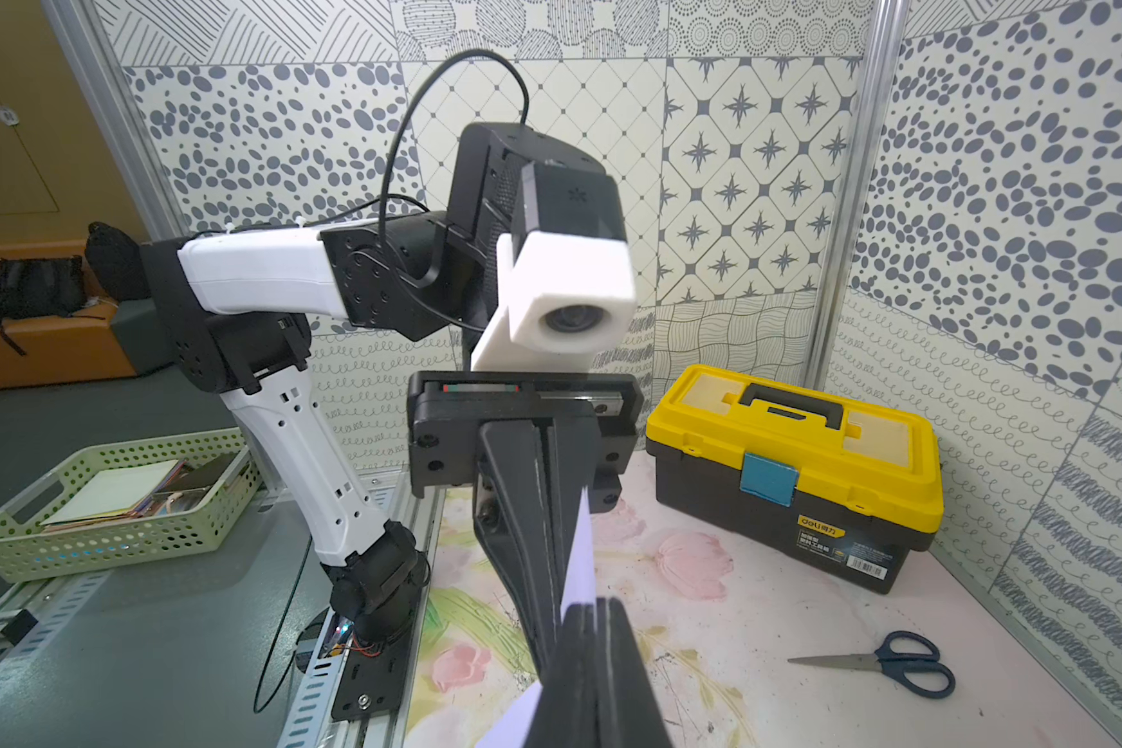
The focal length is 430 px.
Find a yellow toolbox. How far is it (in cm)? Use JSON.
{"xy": [808, 470], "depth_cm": 53.7}
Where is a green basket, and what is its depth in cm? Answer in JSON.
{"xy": [91, 542], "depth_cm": 61.6}
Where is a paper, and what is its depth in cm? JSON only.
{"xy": [117, 489], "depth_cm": 71.3}
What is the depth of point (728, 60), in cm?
62.3
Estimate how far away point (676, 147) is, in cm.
65.9
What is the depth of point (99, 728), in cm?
46.5
